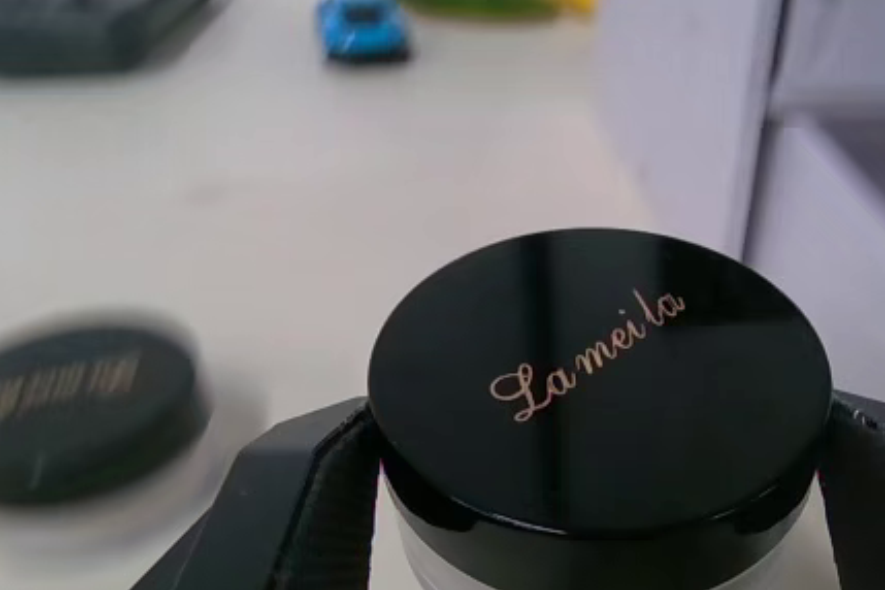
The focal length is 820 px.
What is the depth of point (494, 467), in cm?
7.7
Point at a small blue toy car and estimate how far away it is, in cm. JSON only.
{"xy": [362, 23], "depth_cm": 41.9}
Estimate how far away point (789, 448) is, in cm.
7.8
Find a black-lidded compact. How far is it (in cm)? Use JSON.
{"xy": [599, 401], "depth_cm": 8.3}
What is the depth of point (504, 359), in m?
0.088
